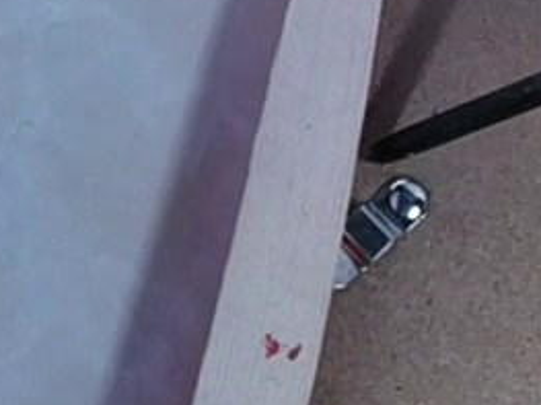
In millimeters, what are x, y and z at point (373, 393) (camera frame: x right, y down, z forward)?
(15, 28, 105)

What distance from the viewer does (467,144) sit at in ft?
0.39

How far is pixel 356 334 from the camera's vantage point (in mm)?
108

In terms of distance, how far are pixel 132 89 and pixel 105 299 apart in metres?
0.04

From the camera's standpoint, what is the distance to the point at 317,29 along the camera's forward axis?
0.372 feet

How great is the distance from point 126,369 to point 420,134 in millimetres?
59

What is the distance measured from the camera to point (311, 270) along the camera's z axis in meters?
0.10

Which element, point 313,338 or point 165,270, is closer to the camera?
point 313,338

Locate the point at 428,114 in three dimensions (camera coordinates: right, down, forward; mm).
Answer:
(27, -15, 121)

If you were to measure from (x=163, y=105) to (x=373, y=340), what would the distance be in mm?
56

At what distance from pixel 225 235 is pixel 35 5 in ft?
0.20

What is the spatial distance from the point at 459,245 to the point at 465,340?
1.5cm

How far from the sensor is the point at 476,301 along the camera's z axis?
111mm

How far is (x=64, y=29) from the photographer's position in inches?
5.21

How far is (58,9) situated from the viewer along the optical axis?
134mm

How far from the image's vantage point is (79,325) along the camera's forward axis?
115mm

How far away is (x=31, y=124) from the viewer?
0.13 meters

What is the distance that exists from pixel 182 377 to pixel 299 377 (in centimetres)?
2.6

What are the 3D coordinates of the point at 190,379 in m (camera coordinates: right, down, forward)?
(-0.013, 0.028, 0.114)

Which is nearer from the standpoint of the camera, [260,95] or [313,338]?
[313,338]
